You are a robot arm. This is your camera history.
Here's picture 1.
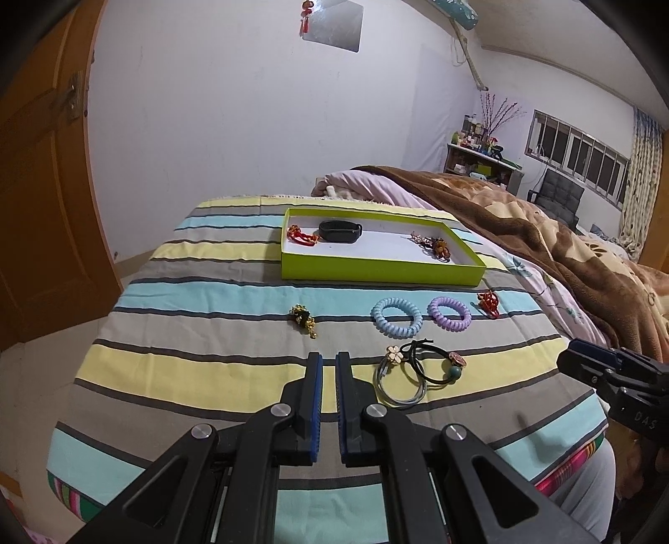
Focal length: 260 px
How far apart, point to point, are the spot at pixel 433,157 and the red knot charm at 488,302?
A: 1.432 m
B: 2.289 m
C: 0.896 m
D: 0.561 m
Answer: B
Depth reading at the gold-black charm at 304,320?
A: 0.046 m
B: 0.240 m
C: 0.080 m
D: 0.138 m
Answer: B
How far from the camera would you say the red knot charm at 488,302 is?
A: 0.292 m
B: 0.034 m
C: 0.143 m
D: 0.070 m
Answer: A
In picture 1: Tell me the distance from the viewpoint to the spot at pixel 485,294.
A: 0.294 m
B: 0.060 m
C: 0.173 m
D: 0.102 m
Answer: A
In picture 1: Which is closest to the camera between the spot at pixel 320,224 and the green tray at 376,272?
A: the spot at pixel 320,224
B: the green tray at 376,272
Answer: B
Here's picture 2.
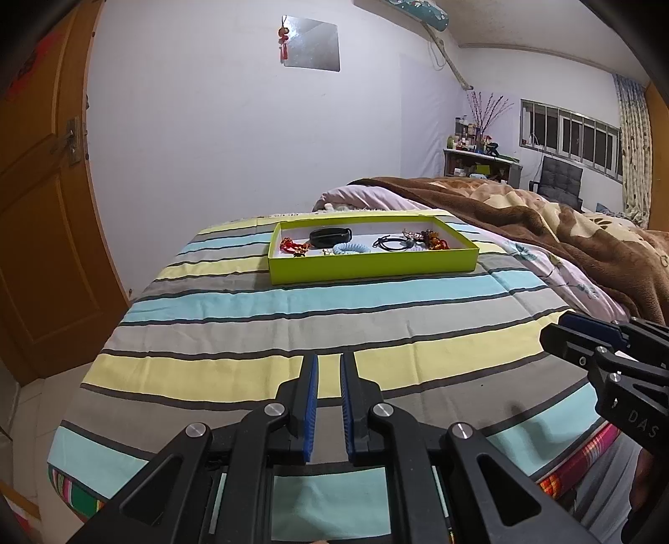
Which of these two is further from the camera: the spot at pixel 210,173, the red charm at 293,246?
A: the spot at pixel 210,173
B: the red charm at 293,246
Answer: A
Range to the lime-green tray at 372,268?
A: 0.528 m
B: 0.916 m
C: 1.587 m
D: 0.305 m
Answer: D
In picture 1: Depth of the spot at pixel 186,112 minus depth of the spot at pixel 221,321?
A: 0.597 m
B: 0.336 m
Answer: A
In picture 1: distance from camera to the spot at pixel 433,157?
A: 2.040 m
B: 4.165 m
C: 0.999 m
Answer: A
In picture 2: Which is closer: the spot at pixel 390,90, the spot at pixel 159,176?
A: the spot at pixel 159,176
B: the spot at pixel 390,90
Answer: A
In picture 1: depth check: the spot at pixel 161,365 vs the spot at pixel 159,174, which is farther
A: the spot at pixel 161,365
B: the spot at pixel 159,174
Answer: B
